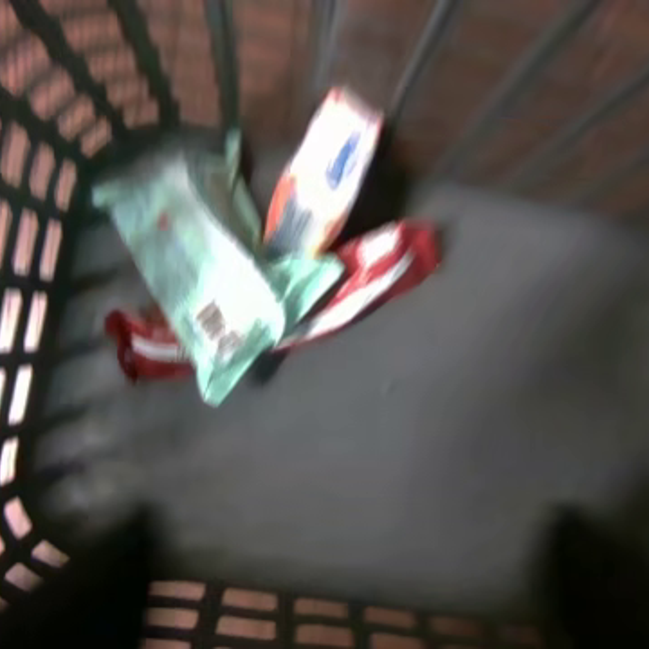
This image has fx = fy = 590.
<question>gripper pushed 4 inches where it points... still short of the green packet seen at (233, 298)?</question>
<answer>yes</answer>
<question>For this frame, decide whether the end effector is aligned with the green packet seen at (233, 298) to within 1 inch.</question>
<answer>no</answer>
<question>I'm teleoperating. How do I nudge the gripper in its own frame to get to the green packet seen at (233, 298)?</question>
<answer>2.1 inches to the left / 1.2 inches down / 6.6 inches forward</answer>
